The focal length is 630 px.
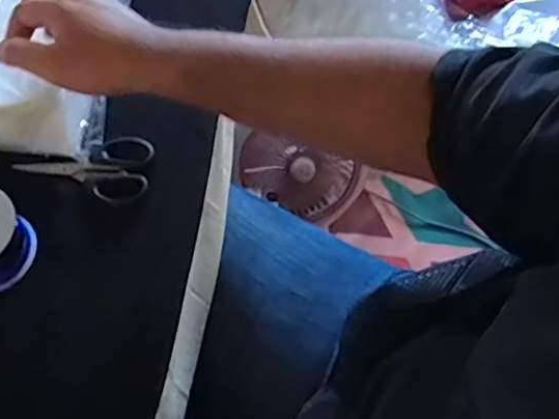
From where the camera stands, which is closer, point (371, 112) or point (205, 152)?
point (371, 112)

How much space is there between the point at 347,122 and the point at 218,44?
10.5 centimetres

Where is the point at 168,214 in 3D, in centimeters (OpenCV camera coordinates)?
(-9.0, 0.4, 51.0)

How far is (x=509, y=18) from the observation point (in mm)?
1298

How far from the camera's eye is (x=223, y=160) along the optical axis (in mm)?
596

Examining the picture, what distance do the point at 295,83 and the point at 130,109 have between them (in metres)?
0.18

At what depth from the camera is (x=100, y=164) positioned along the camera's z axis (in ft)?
1.72

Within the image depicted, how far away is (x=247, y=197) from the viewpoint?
0.64 m

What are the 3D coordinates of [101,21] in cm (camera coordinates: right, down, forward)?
(-12.7, -13.4, 44.2)

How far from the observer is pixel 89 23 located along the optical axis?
0.44m

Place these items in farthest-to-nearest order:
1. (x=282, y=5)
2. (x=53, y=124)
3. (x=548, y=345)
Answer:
1. (x=282, y=5)
2. (x=53, y=124)
3. (x=548, y=345)

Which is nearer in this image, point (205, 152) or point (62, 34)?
point (62, 34)

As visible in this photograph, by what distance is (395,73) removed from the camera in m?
0.42

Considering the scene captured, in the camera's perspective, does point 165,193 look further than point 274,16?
No

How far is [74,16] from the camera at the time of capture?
0.44 meters

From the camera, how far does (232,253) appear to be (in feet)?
1.90

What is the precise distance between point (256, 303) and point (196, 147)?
0.478 feet

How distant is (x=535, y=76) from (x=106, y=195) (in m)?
0.33

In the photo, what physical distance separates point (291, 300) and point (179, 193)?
0.14 m

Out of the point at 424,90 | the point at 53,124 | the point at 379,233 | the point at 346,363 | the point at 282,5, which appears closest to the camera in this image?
the point at 424,90

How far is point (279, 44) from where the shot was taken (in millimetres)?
435

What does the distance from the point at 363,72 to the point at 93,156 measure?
0.24 meters

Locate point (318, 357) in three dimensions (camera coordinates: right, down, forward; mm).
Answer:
(33, 122, 531)
